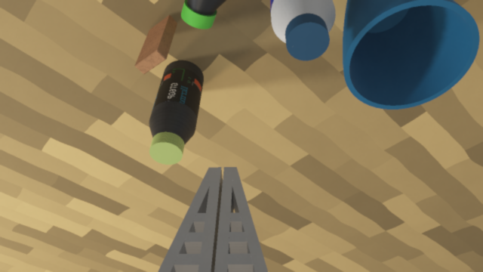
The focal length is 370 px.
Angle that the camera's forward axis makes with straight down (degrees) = 45
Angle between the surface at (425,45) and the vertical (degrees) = 11
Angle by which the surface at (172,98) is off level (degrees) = 90
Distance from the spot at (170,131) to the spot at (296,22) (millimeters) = 152
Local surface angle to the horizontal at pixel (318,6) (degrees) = 63
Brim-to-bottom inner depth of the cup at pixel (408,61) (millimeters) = 91
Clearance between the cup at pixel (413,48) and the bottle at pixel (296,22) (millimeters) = 14
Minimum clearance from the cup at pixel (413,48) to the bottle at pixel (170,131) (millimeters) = 145
